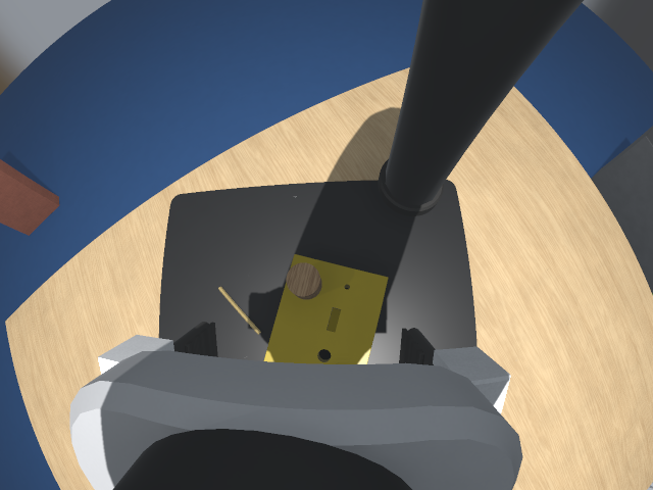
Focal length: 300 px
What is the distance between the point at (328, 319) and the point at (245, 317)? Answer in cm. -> 10.7 centimeters
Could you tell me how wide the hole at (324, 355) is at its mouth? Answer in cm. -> 1.5 centimeters
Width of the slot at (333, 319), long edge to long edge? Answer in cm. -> 1.0 centimeters
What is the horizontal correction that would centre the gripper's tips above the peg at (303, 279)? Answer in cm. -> 6.7 centimeters
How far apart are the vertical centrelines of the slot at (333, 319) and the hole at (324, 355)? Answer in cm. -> 4.2 centimeters
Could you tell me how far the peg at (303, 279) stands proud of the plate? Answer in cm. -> 3.2 centimeters
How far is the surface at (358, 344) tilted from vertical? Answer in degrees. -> 90 deg
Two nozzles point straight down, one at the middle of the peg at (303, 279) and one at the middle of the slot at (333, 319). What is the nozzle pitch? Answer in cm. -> 5.1 centimeters
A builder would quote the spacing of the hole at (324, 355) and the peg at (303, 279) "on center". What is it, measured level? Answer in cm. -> 8.4 centimeters
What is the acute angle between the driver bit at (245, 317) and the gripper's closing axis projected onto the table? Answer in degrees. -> 44 deg
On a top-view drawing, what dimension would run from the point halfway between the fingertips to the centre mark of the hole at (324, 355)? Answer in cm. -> 1.9 centimeters
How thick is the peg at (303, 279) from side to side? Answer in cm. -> 3.6 centimeters
